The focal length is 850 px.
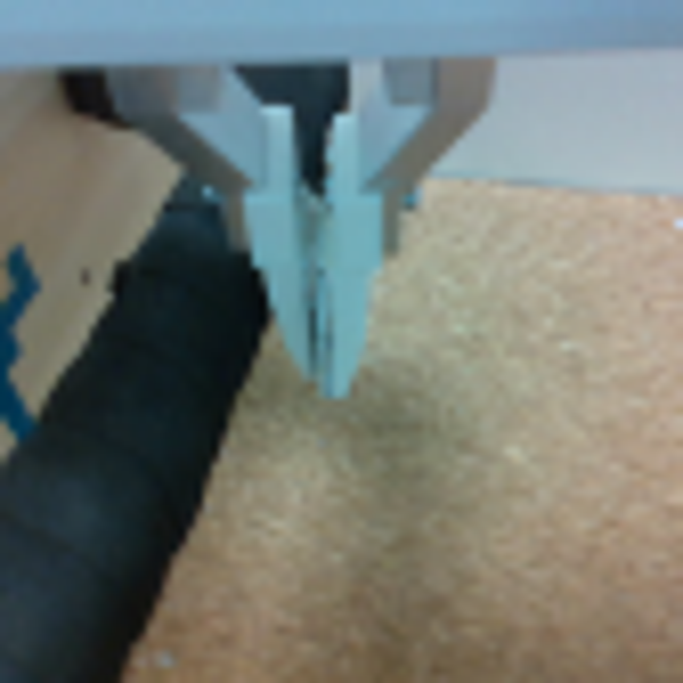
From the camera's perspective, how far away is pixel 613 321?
0.36 m

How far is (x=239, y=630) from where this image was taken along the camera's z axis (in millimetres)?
282

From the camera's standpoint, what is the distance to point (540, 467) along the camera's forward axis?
0.31 metres

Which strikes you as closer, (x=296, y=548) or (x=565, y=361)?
(x=296, y=548)

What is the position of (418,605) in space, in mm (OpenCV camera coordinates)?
(23, 87, 282)

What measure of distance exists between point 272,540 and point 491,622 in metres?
0.08

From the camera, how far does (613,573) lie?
28.5cm

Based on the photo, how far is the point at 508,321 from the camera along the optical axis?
364mm

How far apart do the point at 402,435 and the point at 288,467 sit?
45 mm

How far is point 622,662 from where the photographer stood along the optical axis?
0.869 feet

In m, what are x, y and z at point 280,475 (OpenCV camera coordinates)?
(-0.026, 0.050, 0.323)

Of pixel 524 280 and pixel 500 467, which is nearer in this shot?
pixel 500 467

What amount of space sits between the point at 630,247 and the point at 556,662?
197 mm

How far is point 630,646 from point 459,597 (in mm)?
54

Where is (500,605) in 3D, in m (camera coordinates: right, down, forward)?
(0.049, 0.086, 0.280)

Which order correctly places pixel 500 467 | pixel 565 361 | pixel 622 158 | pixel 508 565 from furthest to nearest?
pixel 622 158, pixel 565 361, pixel 500 467, pixel 508 565

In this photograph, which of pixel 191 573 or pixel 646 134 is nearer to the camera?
pixel 191 573

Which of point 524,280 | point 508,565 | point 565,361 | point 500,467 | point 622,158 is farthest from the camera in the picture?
point 622,158

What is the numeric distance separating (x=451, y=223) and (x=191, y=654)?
0.23 m

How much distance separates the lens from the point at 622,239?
39.2 cm

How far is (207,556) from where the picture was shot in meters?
0.30

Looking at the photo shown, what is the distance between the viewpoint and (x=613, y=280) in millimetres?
375

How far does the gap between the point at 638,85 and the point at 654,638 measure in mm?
247
